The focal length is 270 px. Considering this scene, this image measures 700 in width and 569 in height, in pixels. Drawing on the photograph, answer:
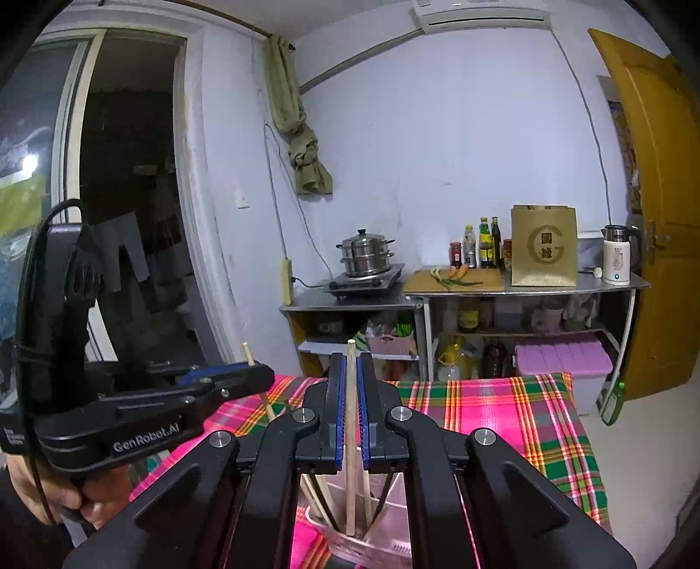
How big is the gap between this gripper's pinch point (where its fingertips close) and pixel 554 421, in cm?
46.0

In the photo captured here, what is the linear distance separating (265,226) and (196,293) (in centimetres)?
82.4

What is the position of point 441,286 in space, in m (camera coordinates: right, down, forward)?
(0.395, -0.033, 1.095)

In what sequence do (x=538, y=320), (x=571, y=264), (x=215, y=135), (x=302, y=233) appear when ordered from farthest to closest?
(x=302, y=233)
(x=538, y=320)
(x=215, y=135)
(x=571, y=264)

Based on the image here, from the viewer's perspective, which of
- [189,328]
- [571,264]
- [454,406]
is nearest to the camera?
[454,406]

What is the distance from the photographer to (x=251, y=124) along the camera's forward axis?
1.16 metres

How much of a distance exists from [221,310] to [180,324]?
6.755ft

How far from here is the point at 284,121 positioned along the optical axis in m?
1.29

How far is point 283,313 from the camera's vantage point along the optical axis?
4.628 feet

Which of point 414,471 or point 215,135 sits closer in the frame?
point 414,471

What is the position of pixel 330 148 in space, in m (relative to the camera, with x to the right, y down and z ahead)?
(-0.114, -0.909, 1.508)

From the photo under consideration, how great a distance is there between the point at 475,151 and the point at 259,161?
1.15 metres

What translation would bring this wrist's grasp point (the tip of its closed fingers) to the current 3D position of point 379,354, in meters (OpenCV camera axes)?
(0.150, 0.253, 1.134)

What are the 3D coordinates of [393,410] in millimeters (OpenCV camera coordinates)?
(15, 38, 81)

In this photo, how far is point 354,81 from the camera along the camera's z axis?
4.207 feet

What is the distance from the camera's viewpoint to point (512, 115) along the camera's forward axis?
1001mm

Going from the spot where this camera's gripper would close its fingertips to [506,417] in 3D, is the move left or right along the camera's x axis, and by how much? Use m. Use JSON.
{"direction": "right", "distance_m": 0.289}

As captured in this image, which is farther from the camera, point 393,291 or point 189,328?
point 189,328

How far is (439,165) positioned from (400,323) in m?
0.87

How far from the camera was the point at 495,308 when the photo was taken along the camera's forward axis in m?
1.27

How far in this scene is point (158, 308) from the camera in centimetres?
245.5

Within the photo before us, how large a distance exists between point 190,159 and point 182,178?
0.12 meters

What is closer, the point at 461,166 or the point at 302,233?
the point at 461,166

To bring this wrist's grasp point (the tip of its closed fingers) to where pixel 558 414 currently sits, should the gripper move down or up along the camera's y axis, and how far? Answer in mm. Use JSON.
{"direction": "down", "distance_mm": 185}

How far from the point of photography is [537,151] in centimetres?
101.2

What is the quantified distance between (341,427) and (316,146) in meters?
1.69

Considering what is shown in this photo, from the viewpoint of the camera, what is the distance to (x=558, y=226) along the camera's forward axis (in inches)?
29.76
